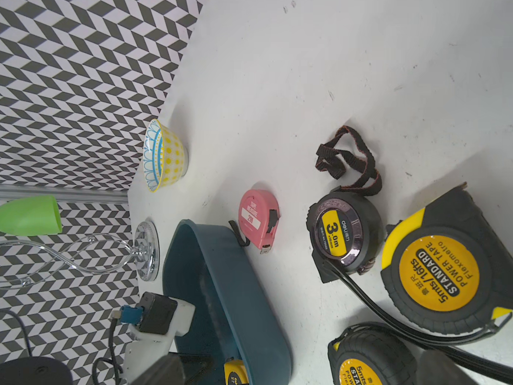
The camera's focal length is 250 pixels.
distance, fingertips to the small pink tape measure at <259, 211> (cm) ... 19.1
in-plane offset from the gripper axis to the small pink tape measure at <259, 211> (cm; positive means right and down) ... -2.8, 2.8
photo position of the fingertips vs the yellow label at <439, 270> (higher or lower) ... lower
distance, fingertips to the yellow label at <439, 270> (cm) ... 9.9
